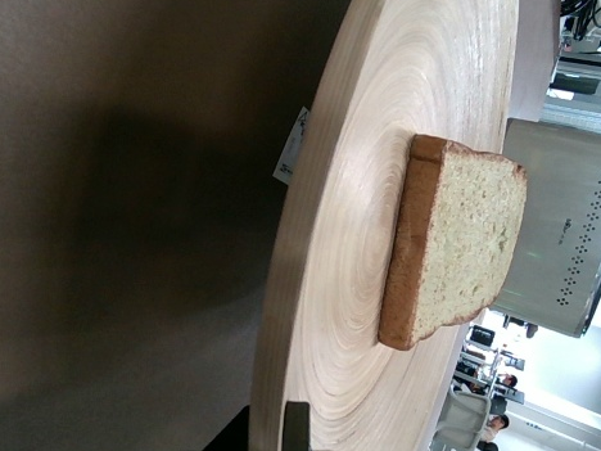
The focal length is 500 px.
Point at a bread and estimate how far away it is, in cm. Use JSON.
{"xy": [465, 195], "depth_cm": 23.7}
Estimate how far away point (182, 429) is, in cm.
21.3
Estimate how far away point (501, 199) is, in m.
0.279
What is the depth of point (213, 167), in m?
0.179
